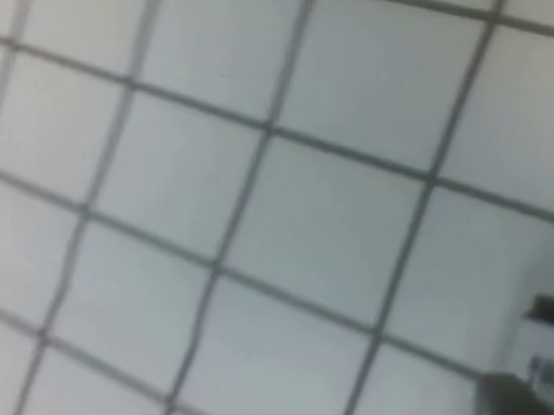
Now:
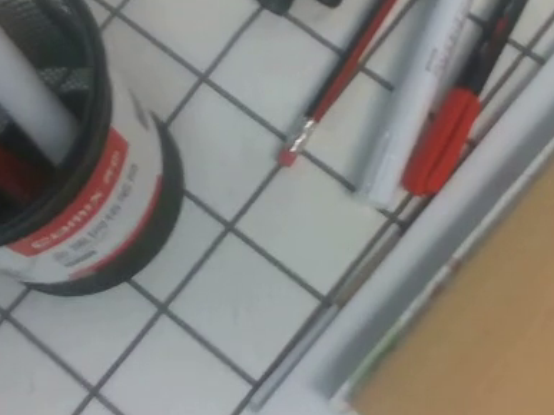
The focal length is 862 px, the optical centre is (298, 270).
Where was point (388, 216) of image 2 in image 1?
out of view
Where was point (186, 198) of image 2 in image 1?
out of view
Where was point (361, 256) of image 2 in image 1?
out of view
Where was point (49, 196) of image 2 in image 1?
out of view
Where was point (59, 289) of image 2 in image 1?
out of view
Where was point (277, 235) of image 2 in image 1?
out of view
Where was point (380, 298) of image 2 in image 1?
out of view
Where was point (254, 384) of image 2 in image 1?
out of view
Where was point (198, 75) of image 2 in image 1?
out of view
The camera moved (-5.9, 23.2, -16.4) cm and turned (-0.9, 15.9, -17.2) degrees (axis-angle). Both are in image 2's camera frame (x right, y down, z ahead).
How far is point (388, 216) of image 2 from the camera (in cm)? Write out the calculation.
Same point in image 1: out of view, so can't triangulate
Estimated depth ≈ 32.2 cm
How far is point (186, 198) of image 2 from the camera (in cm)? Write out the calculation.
Same point in image 1: out of view, so can't triangulate
Estimated depth ≈ 33.5 cm
